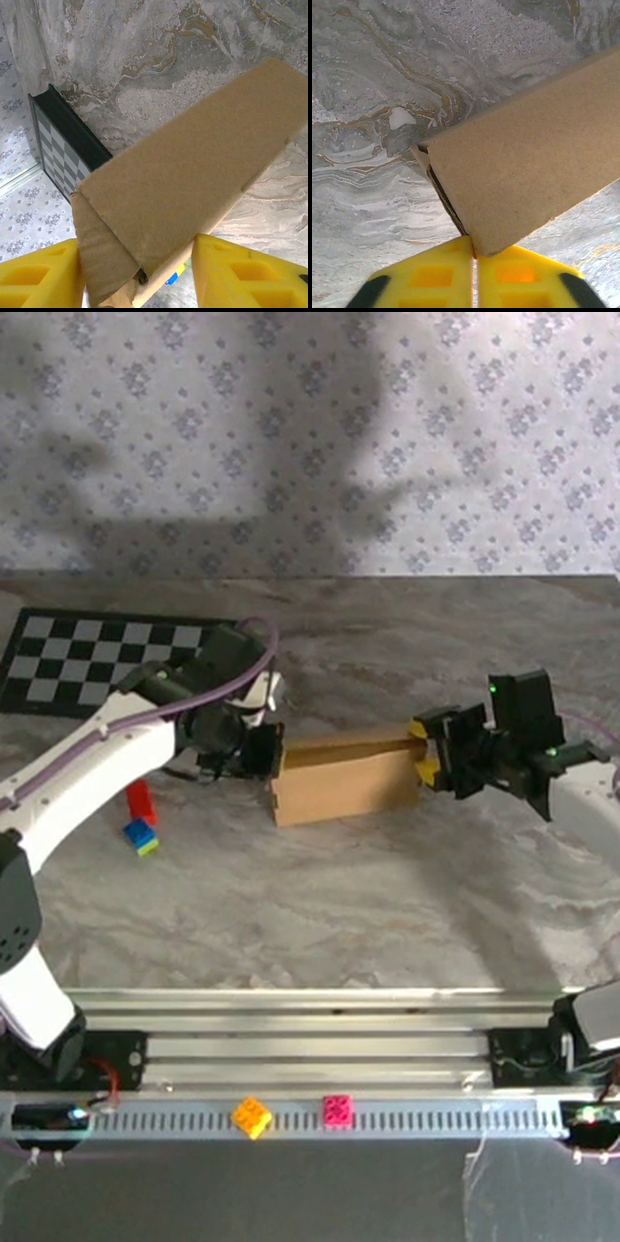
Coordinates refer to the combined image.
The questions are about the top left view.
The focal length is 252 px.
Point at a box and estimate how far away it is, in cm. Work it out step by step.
Location: (200, 173)
Edges: (162, 127), (222, 217)
Size in pixels = √((222 − 162)² + (217 − 127)²) = 108 px
True size ≈ 4.3 cm
Distance from the camera = focal length × true size / size in pixels = 252 × 4.3 / 108 = 10.0 cm
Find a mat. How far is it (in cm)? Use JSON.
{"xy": [62, 151], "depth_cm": 45.9}
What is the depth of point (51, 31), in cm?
32.9
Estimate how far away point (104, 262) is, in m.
0.080
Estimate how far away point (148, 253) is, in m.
0.082
